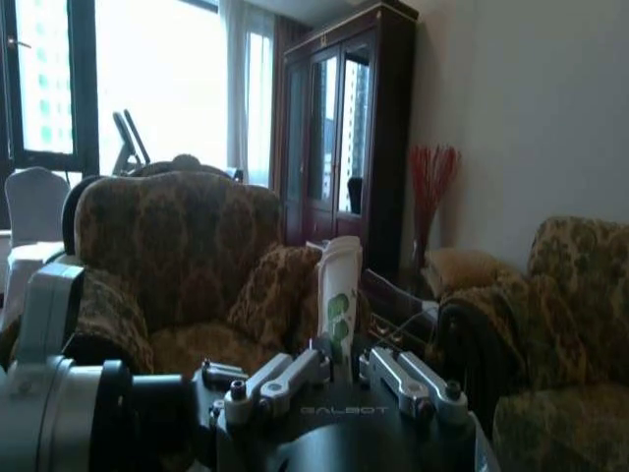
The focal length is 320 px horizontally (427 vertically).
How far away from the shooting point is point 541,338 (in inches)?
52.68

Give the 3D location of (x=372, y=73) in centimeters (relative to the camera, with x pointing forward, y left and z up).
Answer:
(260.0, -44.1, 101.3)

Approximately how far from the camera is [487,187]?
2288 millimetres

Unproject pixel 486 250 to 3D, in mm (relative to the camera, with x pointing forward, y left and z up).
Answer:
(2284, -1204, -58)

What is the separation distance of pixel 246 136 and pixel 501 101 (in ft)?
8.85

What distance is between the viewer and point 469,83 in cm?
239.9

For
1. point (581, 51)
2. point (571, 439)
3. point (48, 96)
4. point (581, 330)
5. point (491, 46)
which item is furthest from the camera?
point (48, 96)

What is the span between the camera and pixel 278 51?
12.717 feet

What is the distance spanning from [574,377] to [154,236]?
191.5cm

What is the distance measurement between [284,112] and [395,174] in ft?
5.63

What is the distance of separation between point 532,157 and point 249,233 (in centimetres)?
182.1

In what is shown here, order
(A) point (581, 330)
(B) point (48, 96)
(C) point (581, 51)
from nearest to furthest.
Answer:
(A) point (581, 330) < (C) point (581, 51) < (B) point (48, 96)

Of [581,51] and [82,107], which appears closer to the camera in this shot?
[581,51]

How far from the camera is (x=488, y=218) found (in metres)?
2.28

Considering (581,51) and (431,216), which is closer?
(581,51)

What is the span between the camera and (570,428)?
3.647 feet

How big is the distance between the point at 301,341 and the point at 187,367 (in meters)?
0.47

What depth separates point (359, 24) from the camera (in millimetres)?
2716

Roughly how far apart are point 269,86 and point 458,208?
97.59 inches

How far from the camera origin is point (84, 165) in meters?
3.16

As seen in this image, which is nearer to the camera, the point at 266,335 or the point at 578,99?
the point at 266,335

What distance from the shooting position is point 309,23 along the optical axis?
3.81 metres

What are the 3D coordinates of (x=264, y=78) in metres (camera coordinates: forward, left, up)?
(3.859, 0.650, 1.459)
